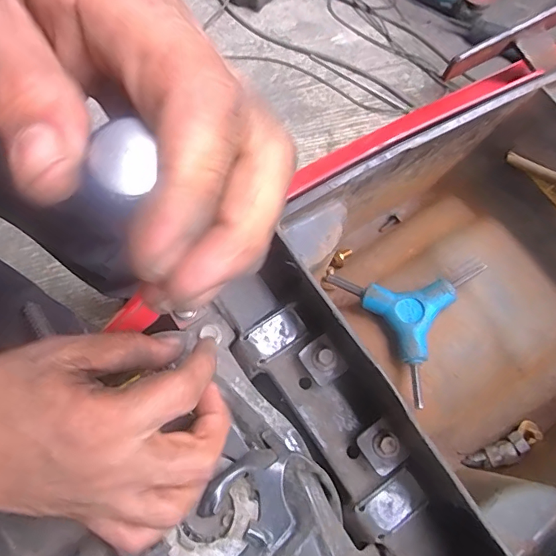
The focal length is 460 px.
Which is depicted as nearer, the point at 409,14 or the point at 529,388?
the point at 529,388

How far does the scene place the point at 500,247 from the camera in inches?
12.49

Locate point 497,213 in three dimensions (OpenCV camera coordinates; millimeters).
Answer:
(153, -45, 322)

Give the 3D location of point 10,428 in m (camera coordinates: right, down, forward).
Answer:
(-0.110, 0.062, 0.192)

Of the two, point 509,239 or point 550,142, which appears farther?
point 509,239

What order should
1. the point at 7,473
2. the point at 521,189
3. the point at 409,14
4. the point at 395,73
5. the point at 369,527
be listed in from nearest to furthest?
1. the point at 7,473
2. the point at 369,527
3. the point at 521,189
4. the point at 395,73
5. the point at 409,14

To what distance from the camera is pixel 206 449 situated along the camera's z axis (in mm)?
221

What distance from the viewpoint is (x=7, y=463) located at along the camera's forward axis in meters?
0.194

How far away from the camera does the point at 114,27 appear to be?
0.111 m

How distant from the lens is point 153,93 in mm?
107

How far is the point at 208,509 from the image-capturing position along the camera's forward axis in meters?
0.241

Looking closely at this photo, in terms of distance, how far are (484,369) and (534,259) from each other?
83 mm

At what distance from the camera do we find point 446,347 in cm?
30.2

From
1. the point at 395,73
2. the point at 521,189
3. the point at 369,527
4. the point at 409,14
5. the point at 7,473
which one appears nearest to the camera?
the point at 7,473

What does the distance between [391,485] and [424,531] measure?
33 mm

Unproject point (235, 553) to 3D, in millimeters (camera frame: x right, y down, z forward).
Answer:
(-23, 146, 247)

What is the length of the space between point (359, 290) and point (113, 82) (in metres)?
0.217

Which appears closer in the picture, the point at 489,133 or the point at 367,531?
the point at 367,531

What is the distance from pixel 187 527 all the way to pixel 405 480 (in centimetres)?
12.8

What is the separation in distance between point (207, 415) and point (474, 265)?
19.7cm

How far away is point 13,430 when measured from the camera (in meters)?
0.192

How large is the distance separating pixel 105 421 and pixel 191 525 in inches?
3.44

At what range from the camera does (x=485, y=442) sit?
1.056 feet
